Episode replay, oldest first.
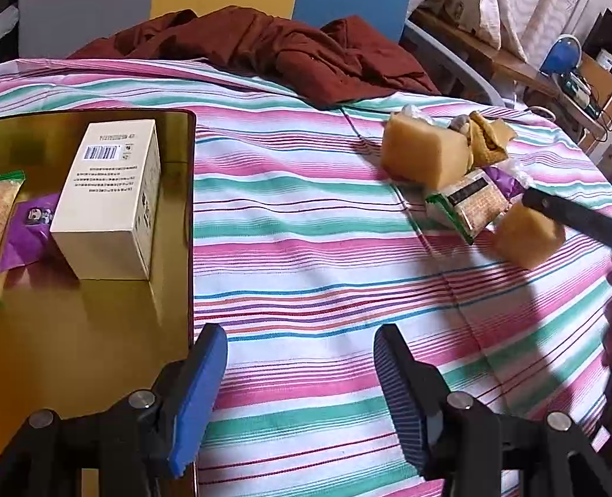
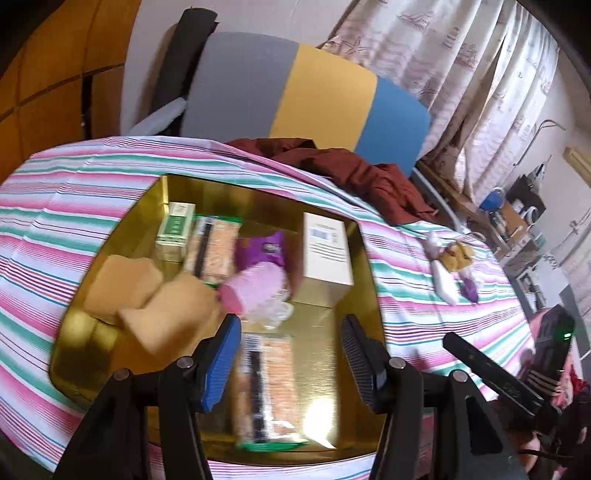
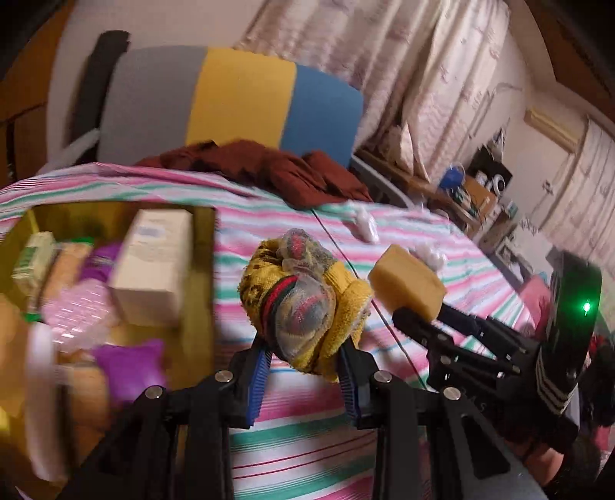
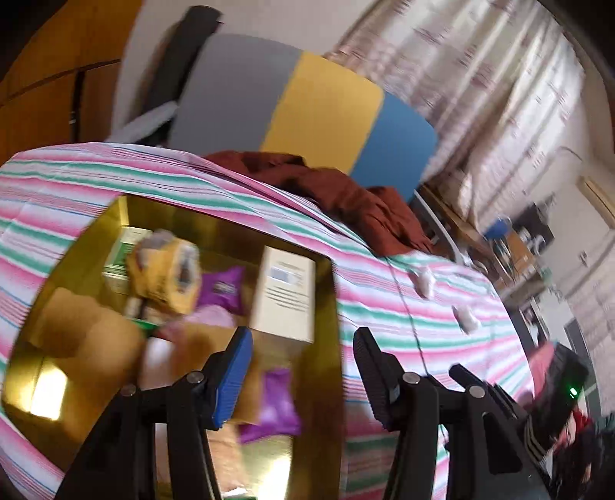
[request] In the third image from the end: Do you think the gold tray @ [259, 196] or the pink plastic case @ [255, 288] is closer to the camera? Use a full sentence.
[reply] Of the gold tray @ [259, 196] and the pink plastic case @ [255, 288], the lower depth value goes to the pink plastic case.
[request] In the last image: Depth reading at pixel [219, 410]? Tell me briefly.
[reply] The z-distance from the camera to pixel [219, 410] is 7 centimeters.
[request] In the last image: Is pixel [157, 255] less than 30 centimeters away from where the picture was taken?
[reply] yep
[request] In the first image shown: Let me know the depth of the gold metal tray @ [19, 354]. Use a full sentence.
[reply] The camera sees the gold metal tray @ [19, 354] at a depth of 15 centimeters.
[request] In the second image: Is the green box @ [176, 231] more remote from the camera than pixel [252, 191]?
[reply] nope
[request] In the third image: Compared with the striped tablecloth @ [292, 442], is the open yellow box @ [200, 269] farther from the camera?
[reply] yep
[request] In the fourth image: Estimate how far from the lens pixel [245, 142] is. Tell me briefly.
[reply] Pixel [245, 142] lies at roughly 78 centimeters from the camera.
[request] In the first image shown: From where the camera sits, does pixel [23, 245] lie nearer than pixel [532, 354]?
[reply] yep
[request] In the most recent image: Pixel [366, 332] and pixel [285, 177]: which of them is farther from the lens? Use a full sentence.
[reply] Comparing pixel [285, 177] and pixel [366, 332], the more distant object is pixel [285, 177].
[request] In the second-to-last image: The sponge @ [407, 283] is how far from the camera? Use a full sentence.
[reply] Along the camera's viewing axis, the sponge @ [407, 283] is 17 centimeters out.
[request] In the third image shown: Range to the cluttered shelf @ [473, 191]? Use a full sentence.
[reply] The camera sees the cluttered shelf @ [473, 191] at a depth of 175 centimeters.
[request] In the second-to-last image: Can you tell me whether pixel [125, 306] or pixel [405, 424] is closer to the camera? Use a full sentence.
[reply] Of pixel [125, 306] and pixel [405, 424], the lower depth value goes to pixel [405, 424].
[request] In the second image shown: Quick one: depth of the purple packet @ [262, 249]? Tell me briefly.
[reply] The depth of the purple packet @ [262, 249] is 24 centimeters.
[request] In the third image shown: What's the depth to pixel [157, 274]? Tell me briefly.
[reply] The camera is separated from pixel [157, 274] by 14 centimeters.
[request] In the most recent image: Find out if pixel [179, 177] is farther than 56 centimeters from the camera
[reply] nope
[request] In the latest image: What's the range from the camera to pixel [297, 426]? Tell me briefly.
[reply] Pixel [297, 426] lies at roughly 17 centimeters from the camera.
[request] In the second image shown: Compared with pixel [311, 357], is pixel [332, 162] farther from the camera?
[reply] yep
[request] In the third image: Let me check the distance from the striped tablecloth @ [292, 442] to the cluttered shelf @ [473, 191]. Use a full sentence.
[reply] A string stretched from the striped tablecloth @ [292, 442] to the cluttered shelf @ [473, 191] would measure 247 centimeters.
